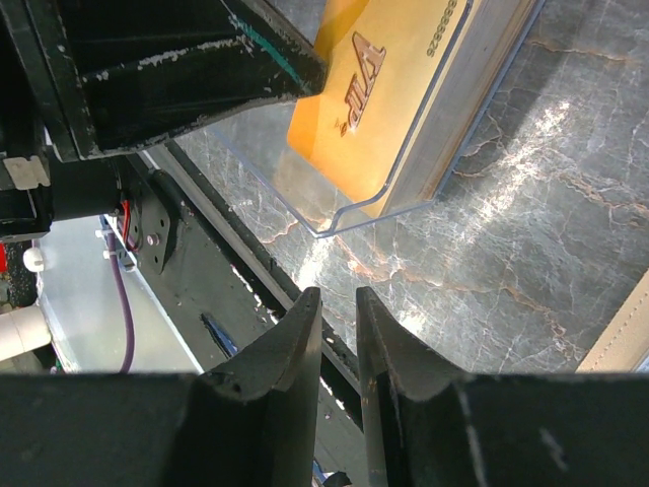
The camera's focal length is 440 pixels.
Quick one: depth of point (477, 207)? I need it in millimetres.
166 mm
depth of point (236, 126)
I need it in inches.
10.6 in
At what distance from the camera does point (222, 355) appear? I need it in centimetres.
33.4 cm
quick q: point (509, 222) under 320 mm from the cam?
Yes
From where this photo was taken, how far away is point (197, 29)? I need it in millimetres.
123 mm
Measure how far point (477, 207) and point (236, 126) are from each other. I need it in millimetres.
163 mm
